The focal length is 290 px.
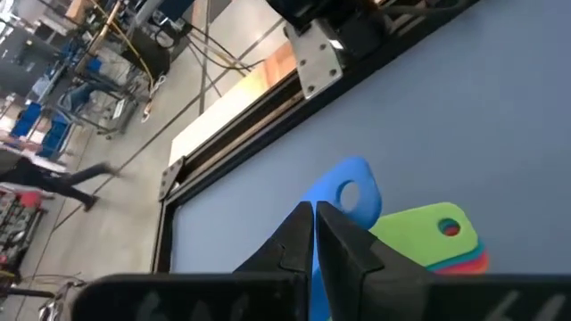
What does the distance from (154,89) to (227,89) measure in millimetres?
1941

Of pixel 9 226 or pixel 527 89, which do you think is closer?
pixel 527 89

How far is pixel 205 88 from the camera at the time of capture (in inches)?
111.71

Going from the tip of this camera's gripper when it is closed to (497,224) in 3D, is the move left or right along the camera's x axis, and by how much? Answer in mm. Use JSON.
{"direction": "right", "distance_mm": 123}

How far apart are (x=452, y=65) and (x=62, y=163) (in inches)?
243.34

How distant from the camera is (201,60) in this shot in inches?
127.92

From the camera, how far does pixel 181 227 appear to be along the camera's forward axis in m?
0.422

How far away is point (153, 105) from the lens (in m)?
3.659

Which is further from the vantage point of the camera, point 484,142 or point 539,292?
point 484,142

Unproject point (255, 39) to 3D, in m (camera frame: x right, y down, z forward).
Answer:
(-0.302, -1.151, 2.678)

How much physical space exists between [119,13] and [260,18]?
7.945 feet

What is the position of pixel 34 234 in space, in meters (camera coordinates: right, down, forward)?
(-4.269, 1.206, 4.807)

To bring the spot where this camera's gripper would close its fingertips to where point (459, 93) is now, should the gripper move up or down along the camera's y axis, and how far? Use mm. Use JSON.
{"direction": "up", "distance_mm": 77}

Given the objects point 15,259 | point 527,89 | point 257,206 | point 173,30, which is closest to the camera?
point 527,89

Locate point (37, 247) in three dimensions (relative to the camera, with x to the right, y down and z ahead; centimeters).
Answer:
(-381.1, 127.8, 433.7)

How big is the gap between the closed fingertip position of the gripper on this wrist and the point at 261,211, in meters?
0.225

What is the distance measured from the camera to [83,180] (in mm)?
4024

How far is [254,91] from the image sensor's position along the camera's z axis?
1.519 ft

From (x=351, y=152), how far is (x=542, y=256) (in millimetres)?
158

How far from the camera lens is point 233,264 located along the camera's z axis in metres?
0.320

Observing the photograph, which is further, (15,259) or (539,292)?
(15,259)

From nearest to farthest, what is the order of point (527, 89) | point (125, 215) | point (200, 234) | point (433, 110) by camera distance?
point (527, 89), point (433, 110), point (200, 234), point (125, 215)

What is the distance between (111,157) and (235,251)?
4243 mm

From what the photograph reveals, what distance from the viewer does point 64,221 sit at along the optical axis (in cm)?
401.8

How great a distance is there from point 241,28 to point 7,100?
13.583 feet

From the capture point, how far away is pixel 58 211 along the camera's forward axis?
176.11 inches

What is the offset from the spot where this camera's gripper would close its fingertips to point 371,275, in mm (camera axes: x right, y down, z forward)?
(6, 3, -53)
